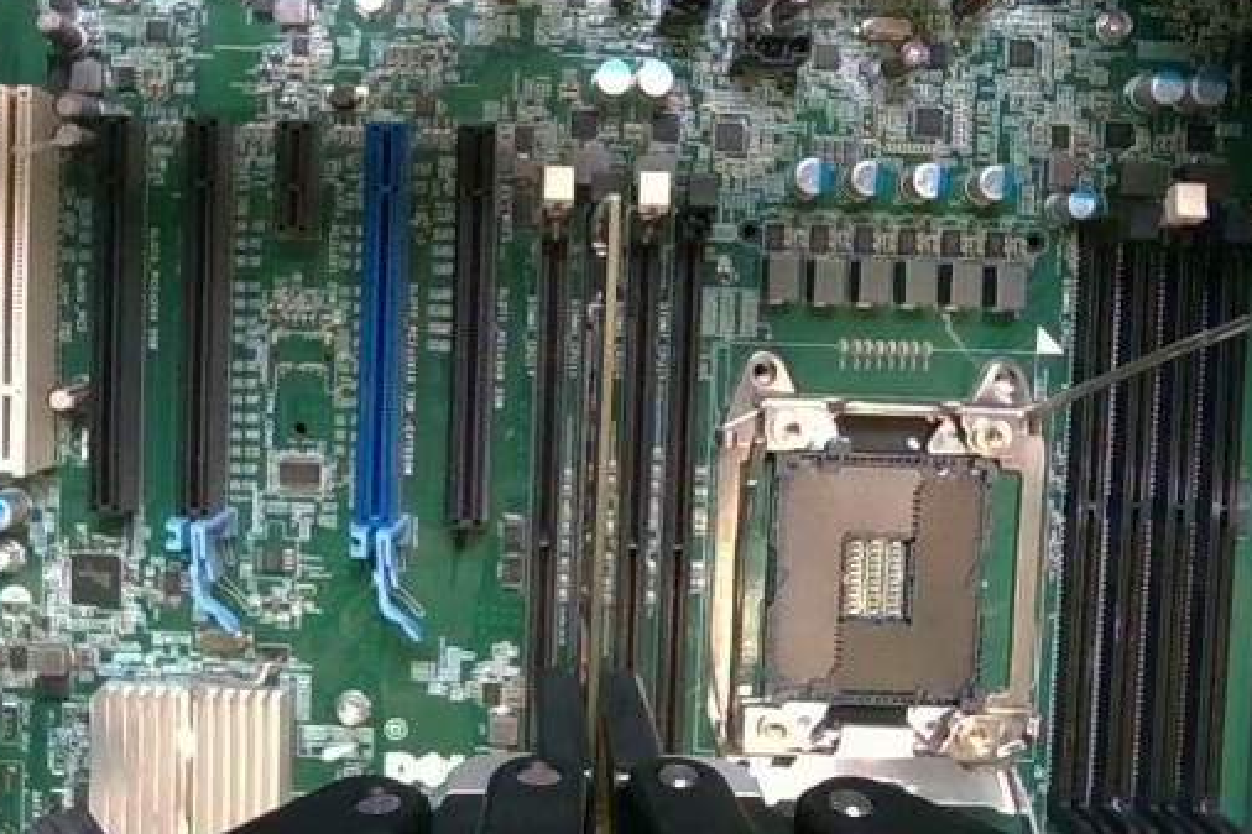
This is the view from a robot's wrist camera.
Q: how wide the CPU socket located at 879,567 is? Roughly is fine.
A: 8 centimeters
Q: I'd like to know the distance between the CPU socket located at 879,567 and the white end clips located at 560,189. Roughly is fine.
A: 12 centimeters
